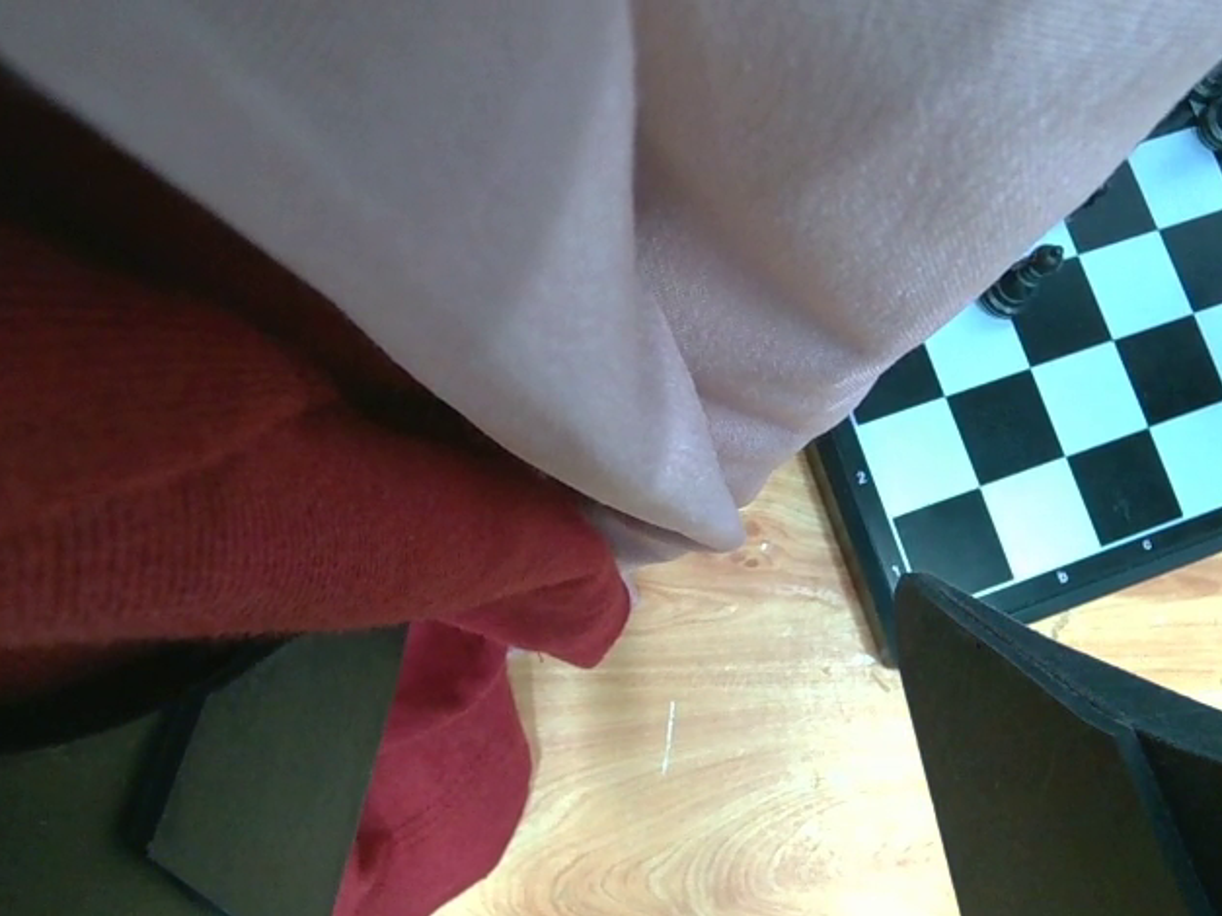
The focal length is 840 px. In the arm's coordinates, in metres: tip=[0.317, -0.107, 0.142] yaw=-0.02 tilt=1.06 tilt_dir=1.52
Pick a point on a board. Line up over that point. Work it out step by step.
Board: at (1213, 390)
Where the gripper would land: (623, 606)
Gap right in the image ≈ 0.198 m
Gap up in the image ≈ 0.077 m
Image right, in the arm's axes = (cos(yaw), sin(yaw)) = (cos(-0.02), sin(-0.02)) = (1.000, -0.020)
Image up, in the arm's axes = (-sin(yaw), cos(yaw)) = (0.020, 1.000)
Move = gap right × image right + gap up × image up = 0.198 × (1.000, -0.020) + 0.077 × (0.020, 1.000) = (0.200, 0.073) m
New position = tip + move = (0.317, -0.107) + (0.200, 0.073) = (0.517, -0.034) m
Distance to move = √(0.200² + 0.073²) = 0.213 m
Lined up to begin with (within 0.02 m)? 0.213 ≥ 0.02, so no
